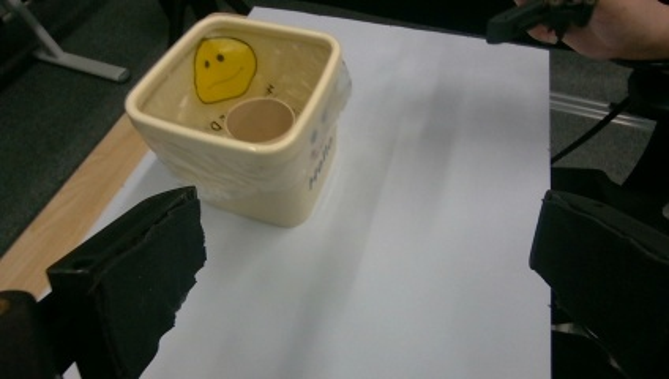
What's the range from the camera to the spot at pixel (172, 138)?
279 mm
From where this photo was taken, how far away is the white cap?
not in frame
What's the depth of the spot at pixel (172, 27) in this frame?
1364 mm
